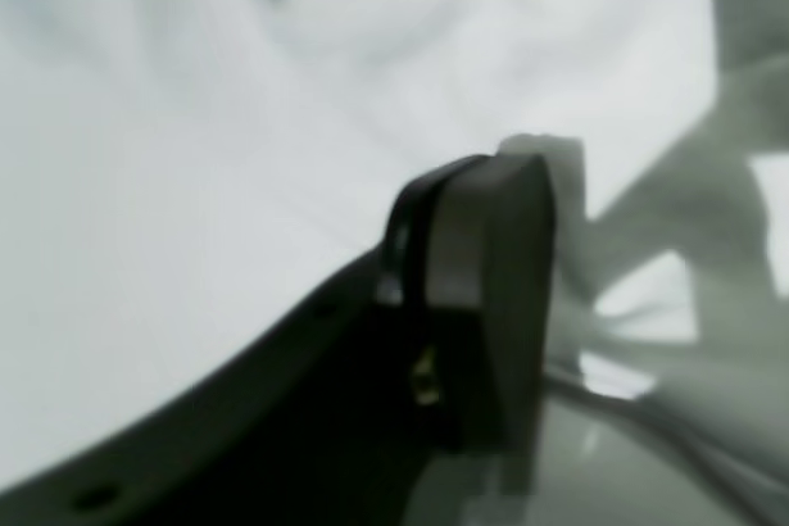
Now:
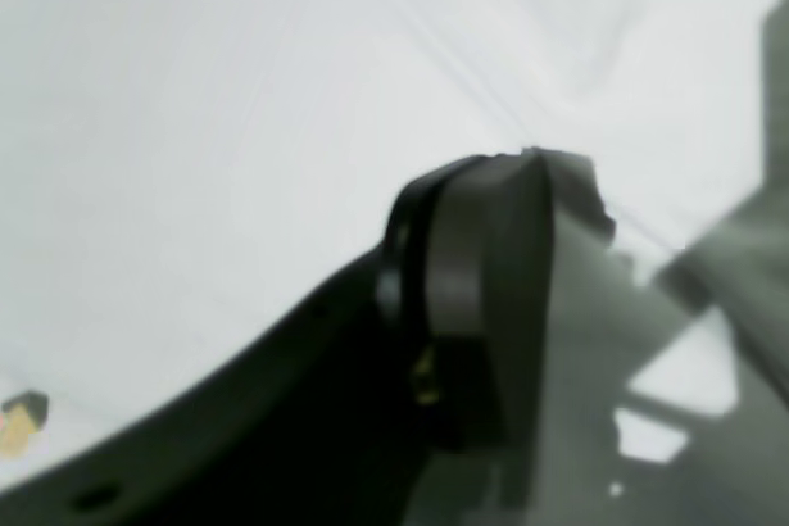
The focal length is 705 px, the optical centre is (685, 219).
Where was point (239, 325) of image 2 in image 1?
out of view
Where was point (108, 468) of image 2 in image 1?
on the gripper
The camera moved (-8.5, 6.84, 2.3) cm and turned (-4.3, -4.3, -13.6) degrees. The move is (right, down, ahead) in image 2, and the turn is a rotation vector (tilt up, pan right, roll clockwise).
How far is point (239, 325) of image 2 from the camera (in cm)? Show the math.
Same point in image 1: out of view, so can't triangulate
Depth ≈ 11.9 cm
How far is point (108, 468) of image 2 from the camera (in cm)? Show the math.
Same point in image 1: it moves with the camera, so can't triangulate
Depth ≈ 5.5 cm
